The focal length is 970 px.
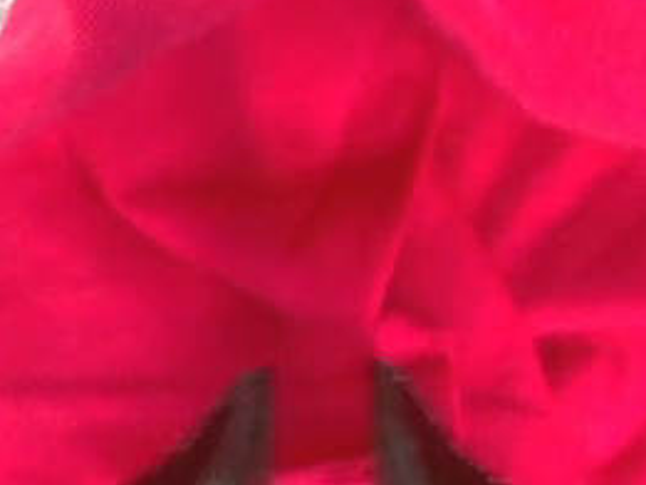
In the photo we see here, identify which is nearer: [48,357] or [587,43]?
[587,43]

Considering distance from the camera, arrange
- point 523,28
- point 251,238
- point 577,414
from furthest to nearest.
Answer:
1. point 577,414
2. point 251,238
3. point 523,28

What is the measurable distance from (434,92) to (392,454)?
0.076 m

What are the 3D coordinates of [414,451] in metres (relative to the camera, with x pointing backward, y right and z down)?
(-0.107, 0.010, 0.023)

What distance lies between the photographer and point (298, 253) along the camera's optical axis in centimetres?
16.1

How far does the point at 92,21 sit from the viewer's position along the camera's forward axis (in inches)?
3.97

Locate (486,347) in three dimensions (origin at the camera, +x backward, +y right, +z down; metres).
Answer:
(-0.170, 0.029, 0.019)

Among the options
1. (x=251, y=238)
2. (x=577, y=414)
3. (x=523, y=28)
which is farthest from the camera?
(x=577, y=414)

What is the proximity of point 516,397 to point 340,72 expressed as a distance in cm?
6.4

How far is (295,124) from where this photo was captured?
160 mm

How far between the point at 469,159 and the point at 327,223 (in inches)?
1.18

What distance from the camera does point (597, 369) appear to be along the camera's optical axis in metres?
0.186

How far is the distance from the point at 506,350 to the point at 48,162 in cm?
8.4

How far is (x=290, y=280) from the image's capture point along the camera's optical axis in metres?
0.160

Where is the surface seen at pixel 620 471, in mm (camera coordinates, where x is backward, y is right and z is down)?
(-193, 60, 46)

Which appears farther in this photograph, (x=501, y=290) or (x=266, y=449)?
(x=501, y=290)

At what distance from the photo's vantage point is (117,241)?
0.158 m

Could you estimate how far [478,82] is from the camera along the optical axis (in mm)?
169

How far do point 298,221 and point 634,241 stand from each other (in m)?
0.063

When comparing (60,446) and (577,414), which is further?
(577,414)

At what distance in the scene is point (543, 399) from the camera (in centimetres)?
17.2

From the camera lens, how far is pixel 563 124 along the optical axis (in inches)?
4.64

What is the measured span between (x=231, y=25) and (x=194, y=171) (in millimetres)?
24
